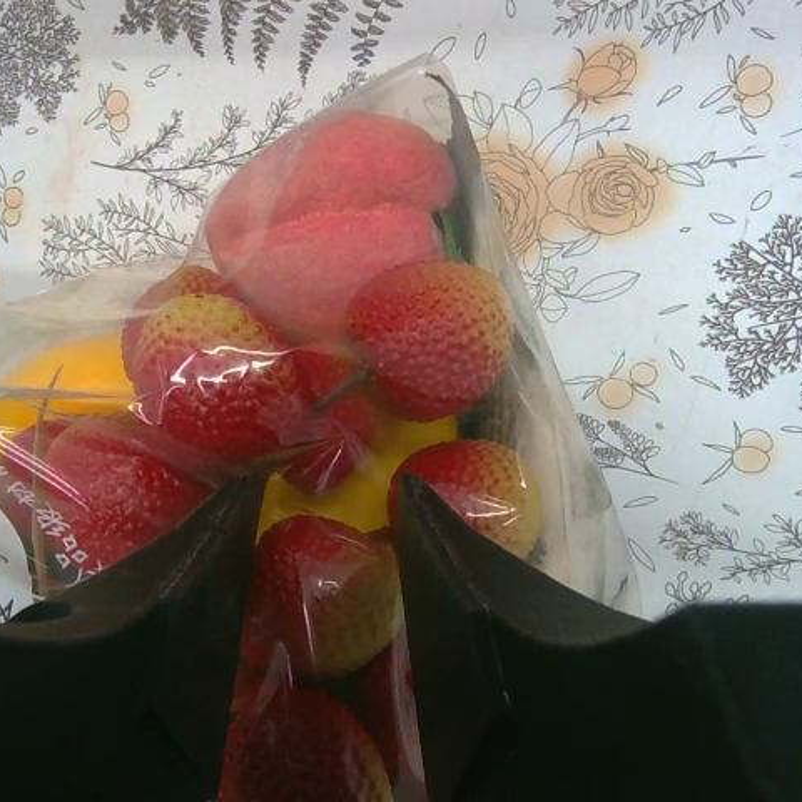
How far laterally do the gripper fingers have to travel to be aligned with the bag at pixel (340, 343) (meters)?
0.003 m right
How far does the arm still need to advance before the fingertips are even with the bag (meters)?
0.027 m
